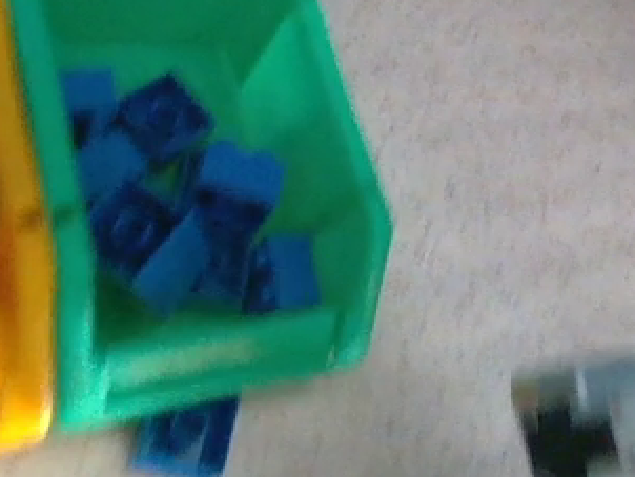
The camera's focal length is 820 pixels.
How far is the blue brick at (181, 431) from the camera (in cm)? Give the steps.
Real span ≈ 3.3 cm
Edges: (142, 423), (230, 443)
Span in the image = √((230 − 142)² + (443 − 423)²) = 90 px
Distance from the camera = focal length × real span ÷ span in the image = 820 × 3.3 ÷ 90 = 30.1 cm
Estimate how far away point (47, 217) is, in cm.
24.7
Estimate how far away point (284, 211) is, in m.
0.357
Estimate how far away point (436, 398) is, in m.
0.373
